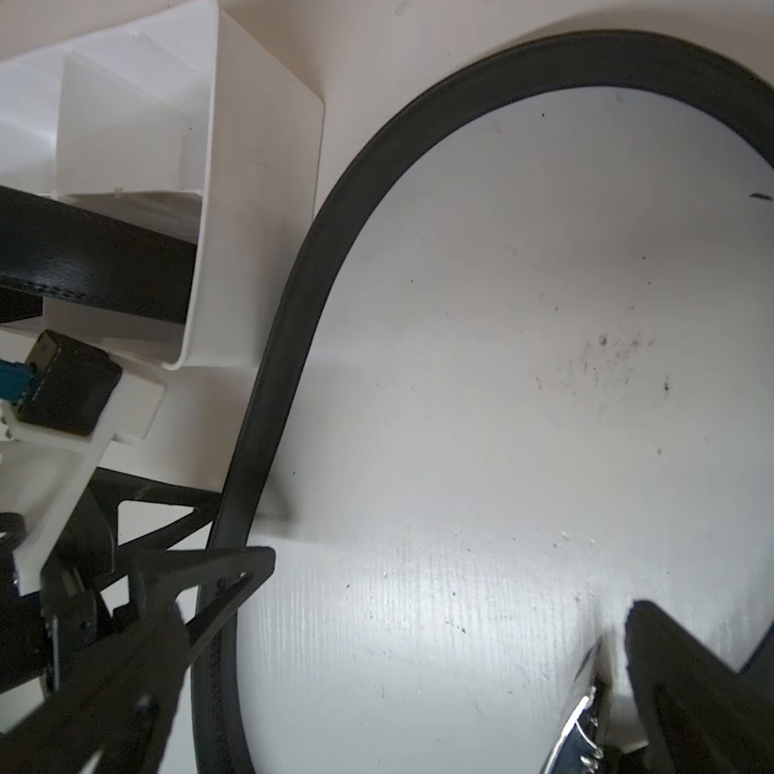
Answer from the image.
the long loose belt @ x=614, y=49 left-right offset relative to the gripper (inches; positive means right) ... +3.6
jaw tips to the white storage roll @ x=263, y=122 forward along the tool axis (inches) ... 7.8
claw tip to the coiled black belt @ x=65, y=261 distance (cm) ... 19.9
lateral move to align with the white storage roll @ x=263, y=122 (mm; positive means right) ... -70
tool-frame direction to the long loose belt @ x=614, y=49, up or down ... up
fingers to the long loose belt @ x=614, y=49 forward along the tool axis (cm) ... 16.6
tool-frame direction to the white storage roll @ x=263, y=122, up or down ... up
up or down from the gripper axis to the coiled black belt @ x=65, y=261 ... up
